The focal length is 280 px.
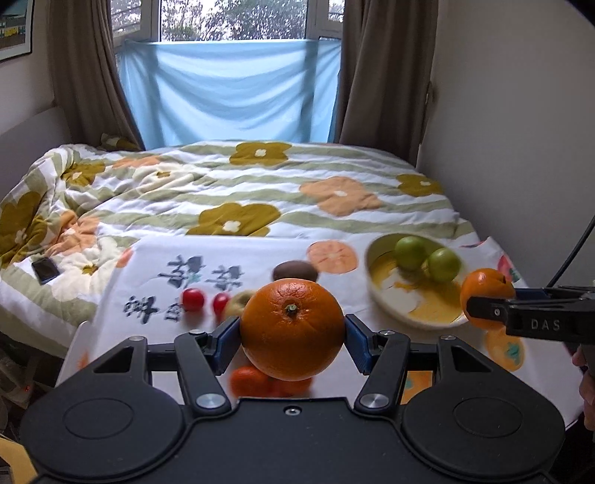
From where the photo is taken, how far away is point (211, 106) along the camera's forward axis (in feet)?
4.657

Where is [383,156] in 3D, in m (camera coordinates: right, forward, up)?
(0.474, 1.333, 0.536)

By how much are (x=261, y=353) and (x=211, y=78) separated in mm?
1664

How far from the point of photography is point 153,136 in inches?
58.10

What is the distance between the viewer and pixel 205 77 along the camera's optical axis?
1298 mm

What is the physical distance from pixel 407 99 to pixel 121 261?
5.203 feet

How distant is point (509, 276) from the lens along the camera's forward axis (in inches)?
15.83

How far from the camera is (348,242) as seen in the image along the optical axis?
48.5 cm

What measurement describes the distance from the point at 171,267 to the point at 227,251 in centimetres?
9.6

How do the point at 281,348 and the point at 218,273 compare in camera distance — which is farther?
the point at 218,273

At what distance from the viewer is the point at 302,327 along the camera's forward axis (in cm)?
12.4

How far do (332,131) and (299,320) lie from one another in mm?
1630

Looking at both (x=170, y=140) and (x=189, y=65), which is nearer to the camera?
(x=189, y=65)

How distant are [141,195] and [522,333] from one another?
112.1 centimetres

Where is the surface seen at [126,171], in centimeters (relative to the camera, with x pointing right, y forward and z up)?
(-72.6, 100.9, 38.1)

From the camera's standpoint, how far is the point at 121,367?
3.18 inches

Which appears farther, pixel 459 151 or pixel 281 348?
pixel 459 151

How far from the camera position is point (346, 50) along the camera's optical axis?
1.161 m

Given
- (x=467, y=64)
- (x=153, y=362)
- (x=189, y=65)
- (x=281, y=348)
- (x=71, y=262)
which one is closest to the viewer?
(x=153, y=362)

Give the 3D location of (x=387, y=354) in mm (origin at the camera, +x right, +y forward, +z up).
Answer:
(33, 87, -33)

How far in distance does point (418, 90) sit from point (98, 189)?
167.3cm

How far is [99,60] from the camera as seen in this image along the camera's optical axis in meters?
0.968

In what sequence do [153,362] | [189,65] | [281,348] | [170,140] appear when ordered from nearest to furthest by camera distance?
[153,362]
[281,348]
[189,65]
[170,140]
